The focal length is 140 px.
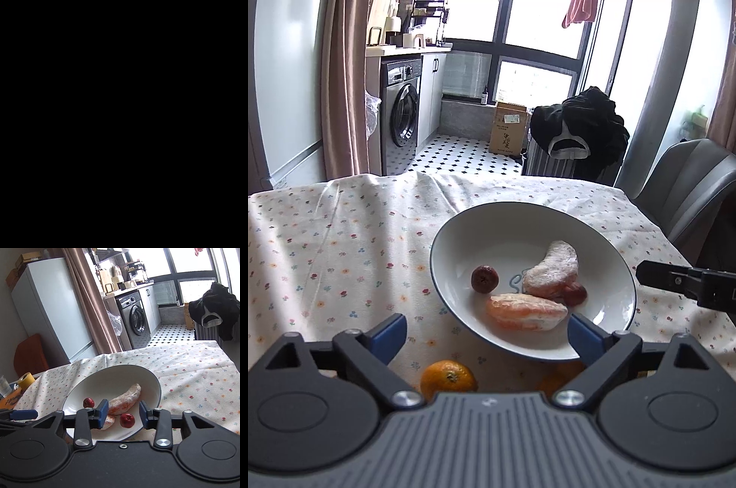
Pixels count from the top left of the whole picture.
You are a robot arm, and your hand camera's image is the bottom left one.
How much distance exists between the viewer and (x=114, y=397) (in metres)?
0.30

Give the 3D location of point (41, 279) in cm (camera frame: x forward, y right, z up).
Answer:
(74.3, -59.1, 65.7)

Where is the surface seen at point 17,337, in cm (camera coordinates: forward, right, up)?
(109.6, -105.5, 31.5)

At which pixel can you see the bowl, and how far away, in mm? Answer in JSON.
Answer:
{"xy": [119, 368], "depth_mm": 337}

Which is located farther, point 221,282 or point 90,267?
point 221,282

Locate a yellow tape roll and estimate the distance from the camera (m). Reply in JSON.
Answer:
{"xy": [26, 380], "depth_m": 0.494}

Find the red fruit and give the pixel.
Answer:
[127,420]

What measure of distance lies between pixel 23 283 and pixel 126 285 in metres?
1.37

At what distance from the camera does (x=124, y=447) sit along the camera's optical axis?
55 millimetres

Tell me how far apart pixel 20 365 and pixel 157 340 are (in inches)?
77.38

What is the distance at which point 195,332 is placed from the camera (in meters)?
1.08

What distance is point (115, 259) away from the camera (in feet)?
7.16

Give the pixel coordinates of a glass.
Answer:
(2, 388)

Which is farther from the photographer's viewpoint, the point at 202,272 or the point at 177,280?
the point at 177,280

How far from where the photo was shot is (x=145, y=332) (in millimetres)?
2048

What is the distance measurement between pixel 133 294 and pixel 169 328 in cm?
108.9

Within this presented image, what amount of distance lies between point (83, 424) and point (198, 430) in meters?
0.06

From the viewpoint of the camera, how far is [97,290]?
3.662ft

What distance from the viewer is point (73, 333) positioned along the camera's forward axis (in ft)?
3.51

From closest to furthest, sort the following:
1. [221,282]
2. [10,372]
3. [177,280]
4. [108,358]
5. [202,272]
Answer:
[108,358], [10,372], [221,282], [202,272], [177,280]

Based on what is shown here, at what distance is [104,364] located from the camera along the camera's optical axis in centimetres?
45.1
